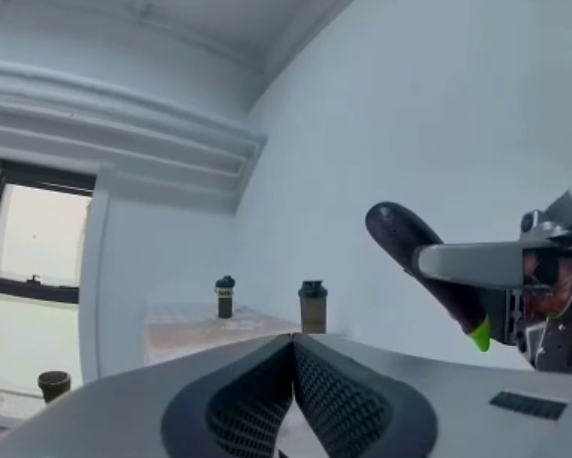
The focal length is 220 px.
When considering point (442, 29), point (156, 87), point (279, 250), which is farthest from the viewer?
point (156, 87)

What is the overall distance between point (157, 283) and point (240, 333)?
899mm

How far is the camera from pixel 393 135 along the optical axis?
0.69 metres

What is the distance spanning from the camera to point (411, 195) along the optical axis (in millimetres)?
627

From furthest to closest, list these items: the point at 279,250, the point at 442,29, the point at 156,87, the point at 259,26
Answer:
the point at 259,26, the point at 156,87, the point at 279,250, the point at 442,29

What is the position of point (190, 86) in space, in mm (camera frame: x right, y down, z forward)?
(-809, -1179, 1612)

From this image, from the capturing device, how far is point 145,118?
1200 mm

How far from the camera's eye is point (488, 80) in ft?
1.35

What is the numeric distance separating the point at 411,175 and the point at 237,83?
6.360 ft

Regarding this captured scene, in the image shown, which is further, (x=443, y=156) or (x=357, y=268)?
(x=357, y=268)

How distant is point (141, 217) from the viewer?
4.710 feet

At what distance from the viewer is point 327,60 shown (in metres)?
1.03

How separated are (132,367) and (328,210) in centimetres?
163.0

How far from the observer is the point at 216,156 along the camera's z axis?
1.71 m

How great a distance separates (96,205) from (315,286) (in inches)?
58.75

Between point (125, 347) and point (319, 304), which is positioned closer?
point (319, 304)

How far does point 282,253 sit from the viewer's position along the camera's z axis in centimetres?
117.8

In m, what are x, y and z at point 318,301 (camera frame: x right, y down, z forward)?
(0.096, 0.222, 0.667)

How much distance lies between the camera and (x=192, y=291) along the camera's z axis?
5.168 ft

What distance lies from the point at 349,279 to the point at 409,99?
676mm

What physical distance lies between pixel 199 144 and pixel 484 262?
1719mm

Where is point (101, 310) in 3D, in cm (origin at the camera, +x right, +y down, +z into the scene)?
(-119.9, 54.0, 121.5)

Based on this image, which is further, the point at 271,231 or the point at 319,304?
the point at 271,231
